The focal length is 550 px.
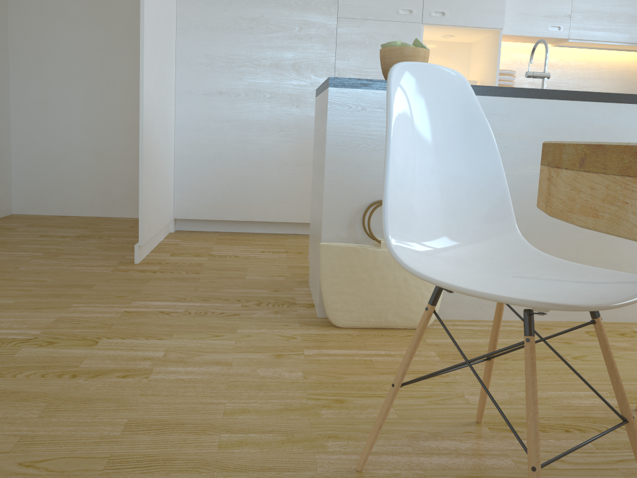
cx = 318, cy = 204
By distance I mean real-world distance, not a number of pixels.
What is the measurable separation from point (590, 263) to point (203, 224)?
8.60 feet

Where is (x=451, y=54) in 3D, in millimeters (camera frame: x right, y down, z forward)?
(1093, -1227, 4511)

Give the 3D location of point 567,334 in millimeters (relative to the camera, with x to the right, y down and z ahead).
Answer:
(971, 509, 2151)

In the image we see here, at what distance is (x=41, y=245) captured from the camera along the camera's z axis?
330cm

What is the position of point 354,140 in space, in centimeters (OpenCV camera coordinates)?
(14, -25, 214)

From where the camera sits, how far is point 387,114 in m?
1.16

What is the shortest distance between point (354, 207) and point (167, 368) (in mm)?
921

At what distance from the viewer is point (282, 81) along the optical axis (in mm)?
3849

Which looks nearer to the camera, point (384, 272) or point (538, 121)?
point (384, 272)

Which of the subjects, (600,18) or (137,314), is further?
(600,18)

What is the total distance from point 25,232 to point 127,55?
156 cm

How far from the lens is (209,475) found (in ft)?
3.82

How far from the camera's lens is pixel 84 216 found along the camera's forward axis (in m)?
4.41

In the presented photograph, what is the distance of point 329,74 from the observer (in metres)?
3.87

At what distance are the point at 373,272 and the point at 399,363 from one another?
1.23 ft

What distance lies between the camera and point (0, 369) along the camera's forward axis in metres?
1.62

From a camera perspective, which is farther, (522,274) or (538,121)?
(538,121)

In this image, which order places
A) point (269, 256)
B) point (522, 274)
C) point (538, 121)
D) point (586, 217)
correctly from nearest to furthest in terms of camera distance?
point (586, 217) → point (522, 274) → point (538, 121) → point (269, 256)

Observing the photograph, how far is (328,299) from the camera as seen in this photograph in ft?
6.84

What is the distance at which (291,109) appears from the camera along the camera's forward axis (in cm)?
388

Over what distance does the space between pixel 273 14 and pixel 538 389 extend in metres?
2.99

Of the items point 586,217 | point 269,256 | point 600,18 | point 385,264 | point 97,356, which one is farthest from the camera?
point 600,18

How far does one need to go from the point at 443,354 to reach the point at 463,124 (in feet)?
3.01
